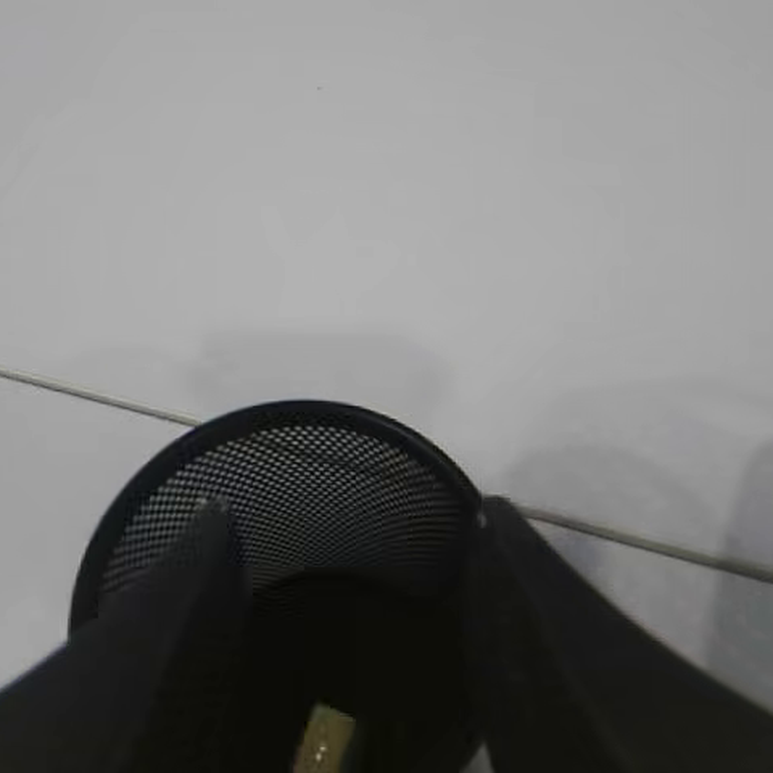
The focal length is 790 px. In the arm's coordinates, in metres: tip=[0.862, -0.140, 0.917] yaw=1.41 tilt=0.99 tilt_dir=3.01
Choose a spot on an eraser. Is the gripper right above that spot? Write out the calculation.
Eraser: pixel (332, 741)
Spot straight below the gripper: (365, 680)
Gap right in the image ≈ -0.009 m
Gap up in the image ≈ -0.019 m
Image right, in the arm's axes = (cos(yaw), sin(yaw)) = (cos(1.41), sin(1.41)) = (0.160, 0.987)
Image up, in the arm's axes = (-sin(yaw), cos(yaw)) = (-0.987, 0.160)
Move = gap right × image right + gap up × image up = -0.009 × (0.160, 0.987) + (-0.019) × (-0.987, 0.160) = (0.017, -0.012) m
Target = tip + move = (0.862, -0.140) + (0.017, -0.012) = (0.879, -0.152) m
Length of the move = √(0.017² + (-0.012)²) = 0.021 m
Lined up (within 0.02 m)? 0.021 ≥ 0.02, so no
